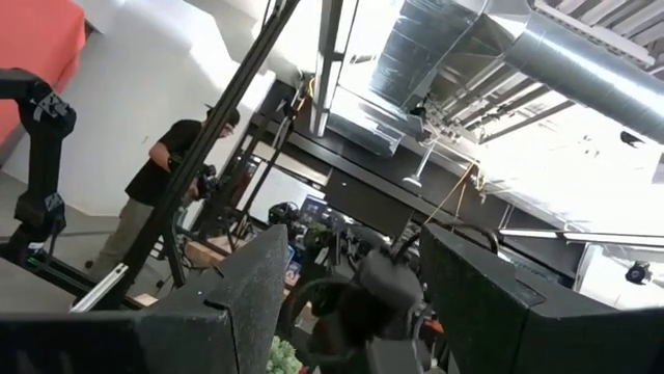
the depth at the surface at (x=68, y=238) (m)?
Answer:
3.018 m
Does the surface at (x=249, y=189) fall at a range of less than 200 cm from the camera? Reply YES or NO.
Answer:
NO
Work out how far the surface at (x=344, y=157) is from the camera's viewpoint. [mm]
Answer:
4781 mm
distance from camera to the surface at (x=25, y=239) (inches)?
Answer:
29.3 in
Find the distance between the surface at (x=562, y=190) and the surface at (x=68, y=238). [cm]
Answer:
508.7 cm
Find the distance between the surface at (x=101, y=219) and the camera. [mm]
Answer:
3633 mm
